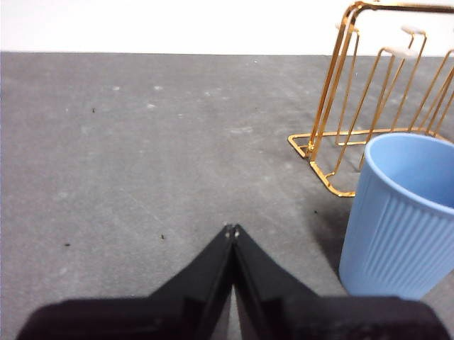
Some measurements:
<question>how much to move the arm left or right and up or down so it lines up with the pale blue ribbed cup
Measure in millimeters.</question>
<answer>right by 98 / down by 40</answer>
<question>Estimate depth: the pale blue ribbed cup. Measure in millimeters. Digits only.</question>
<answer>191</answer>
